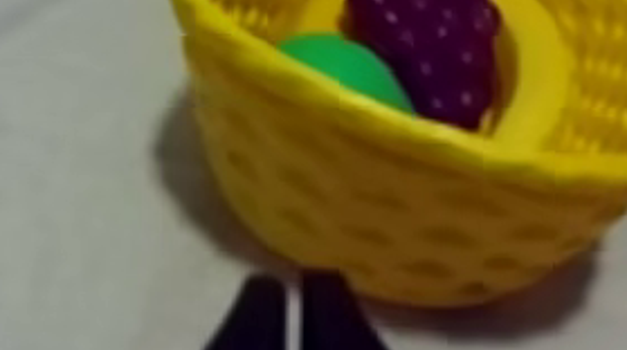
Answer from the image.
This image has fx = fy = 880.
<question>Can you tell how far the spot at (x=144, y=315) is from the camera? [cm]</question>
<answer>29.9</answer>
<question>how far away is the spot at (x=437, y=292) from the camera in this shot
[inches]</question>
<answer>11.7</answer>
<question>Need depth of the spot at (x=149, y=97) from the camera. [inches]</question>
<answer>14.4</answer>
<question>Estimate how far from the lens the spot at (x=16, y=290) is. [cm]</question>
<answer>29.5</answer>
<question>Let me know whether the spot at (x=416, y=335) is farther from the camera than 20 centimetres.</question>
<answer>yes</answer>
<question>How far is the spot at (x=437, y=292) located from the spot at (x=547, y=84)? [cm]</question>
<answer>12.0</answer>
